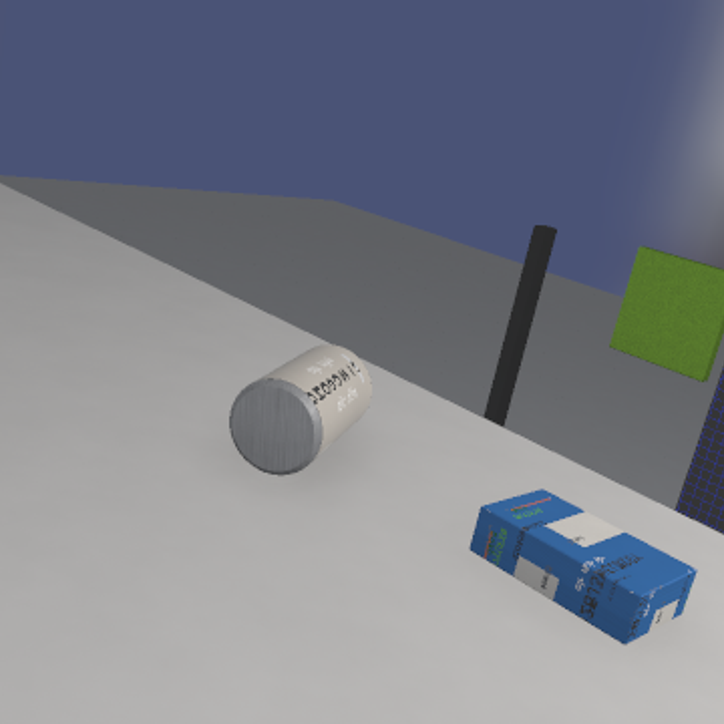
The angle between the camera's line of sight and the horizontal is 16°.
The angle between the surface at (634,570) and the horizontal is 0°.
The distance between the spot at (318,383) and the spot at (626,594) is 23.6 cm.
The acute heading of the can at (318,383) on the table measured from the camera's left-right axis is 73°.
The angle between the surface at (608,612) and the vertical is 0°.
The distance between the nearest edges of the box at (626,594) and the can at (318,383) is 11.0 cm.
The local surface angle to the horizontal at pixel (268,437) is 90°.
